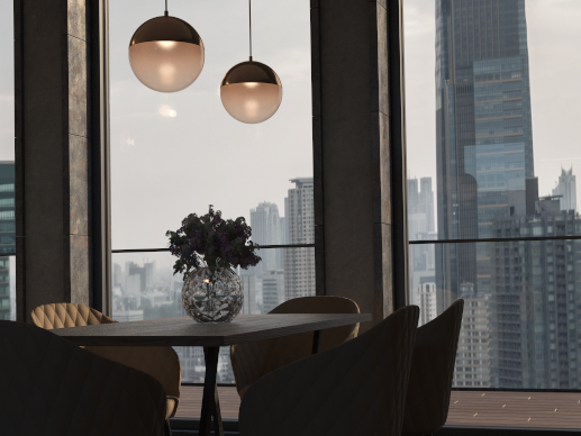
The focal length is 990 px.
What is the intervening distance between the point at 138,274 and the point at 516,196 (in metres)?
2.33

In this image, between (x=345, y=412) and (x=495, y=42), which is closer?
(x=345, y=412)

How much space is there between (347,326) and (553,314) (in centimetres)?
143

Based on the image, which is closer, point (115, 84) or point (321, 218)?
point (321, 218)

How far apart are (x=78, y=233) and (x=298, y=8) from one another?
6.16ft

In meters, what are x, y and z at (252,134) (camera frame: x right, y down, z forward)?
(-0.22, -0.49, 5.89)

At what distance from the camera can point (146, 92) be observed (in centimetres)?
615

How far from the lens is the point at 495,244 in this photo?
5.37 m

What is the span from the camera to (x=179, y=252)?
3.47m

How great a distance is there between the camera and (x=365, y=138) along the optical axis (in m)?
5.37

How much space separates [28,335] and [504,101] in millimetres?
3655

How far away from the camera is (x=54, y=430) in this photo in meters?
2.36

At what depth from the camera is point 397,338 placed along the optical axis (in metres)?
2.70

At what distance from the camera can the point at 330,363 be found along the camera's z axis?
263cm

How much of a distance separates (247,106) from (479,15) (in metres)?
2.22

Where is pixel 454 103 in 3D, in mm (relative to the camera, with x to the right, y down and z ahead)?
(909, -631, 5483)

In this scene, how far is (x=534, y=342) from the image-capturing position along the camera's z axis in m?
5.27

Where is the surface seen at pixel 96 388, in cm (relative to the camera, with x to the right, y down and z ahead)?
(-47, 41, 240)

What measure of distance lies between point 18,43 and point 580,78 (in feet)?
10.9

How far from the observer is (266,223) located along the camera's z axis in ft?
19.1

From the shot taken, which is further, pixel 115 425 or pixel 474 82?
pixel 474 82

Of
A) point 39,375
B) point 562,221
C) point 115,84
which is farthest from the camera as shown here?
point 115,84

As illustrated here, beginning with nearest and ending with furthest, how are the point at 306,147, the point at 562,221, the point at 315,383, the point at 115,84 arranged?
the point at 315,383 < the point at 562,221 < the point at 306,147 < the point at 115,84
